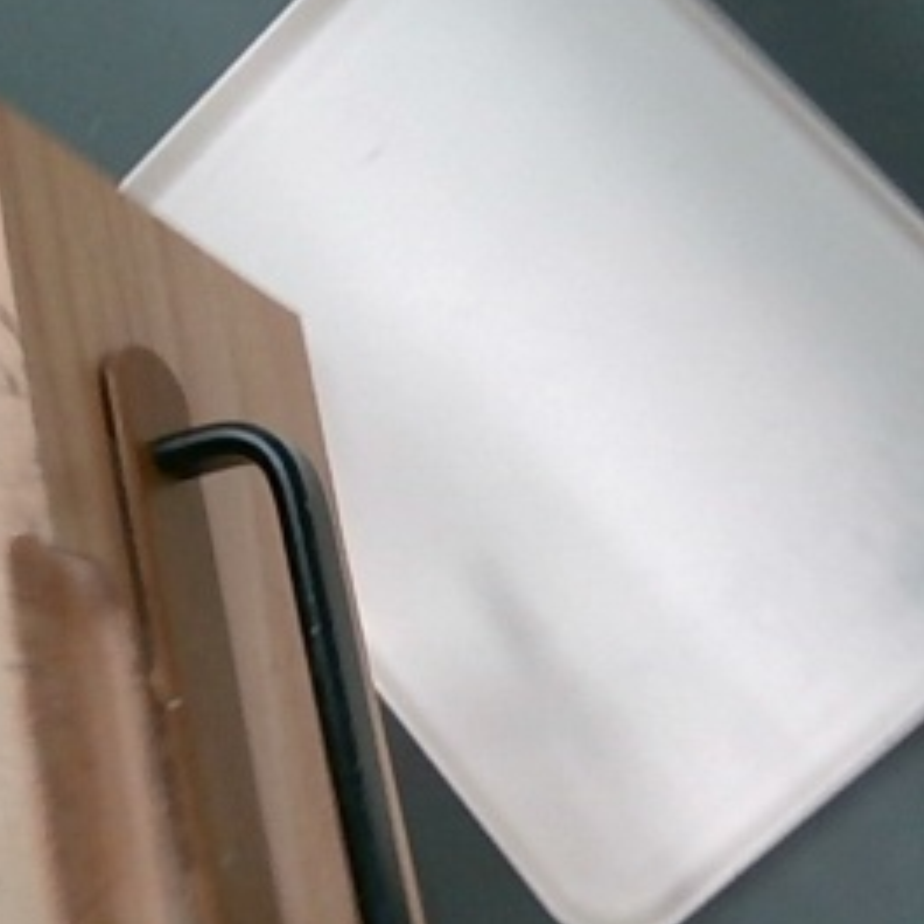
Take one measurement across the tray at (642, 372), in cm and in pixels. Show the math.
True size ≈ 39.7 cm
Edges: (285, 14), (900, 740)
Apparent size = √((900 - 285)² + (740 - 14)²) = 951 px
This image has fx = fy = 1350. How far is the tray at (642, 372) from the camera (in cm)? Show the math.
Distance = focal length · true size / apparent size = 1350 · 39.7 / 951 = 56.4 cm
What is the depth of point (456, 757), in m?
0.537
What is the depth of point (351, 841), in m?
0.219
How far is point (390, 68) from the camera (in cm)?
56.7
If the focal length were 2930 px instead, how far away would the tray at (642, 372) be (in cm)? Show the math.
Distance = focal length · true size / apparent size = 2930 · 39.7 / 951 = 122.3 cm
